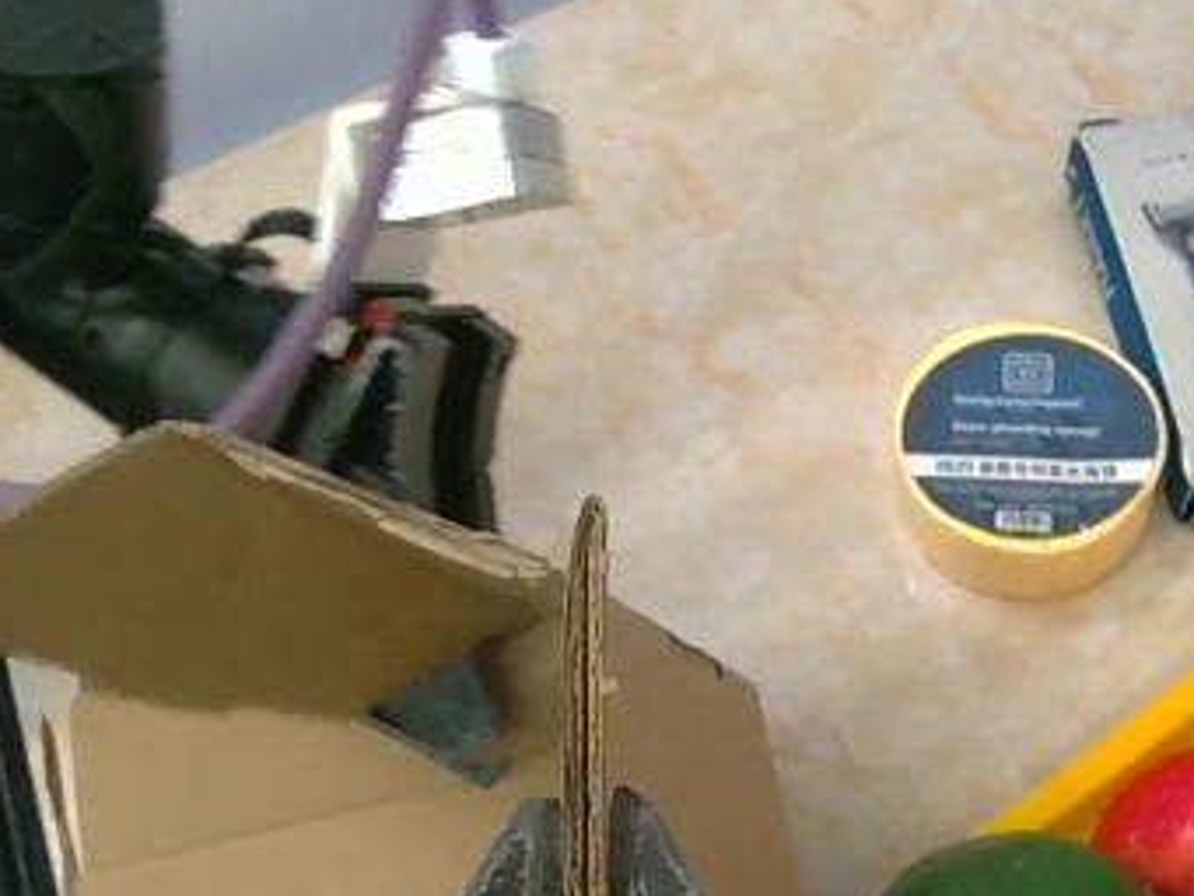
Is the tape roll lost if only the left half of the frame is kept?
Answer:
Yes
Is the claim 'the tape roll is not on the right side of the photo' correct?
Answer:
No
